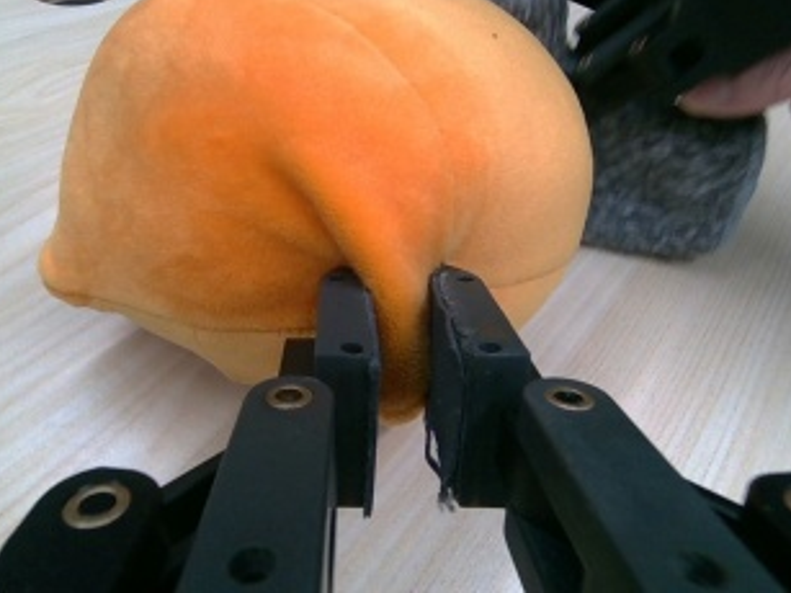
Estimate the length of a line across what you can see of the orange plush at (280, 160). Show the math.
True size: about 11.2 cm
Endpoints: (79, 104), (577, 245)
Size in pixels = sqrt((577 - 79)^2 + (245 - 104)^2) = 518 px
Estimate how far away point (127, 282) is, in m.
0.119
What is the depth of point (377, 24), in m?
0.093
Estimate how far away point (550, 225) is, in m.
0.118
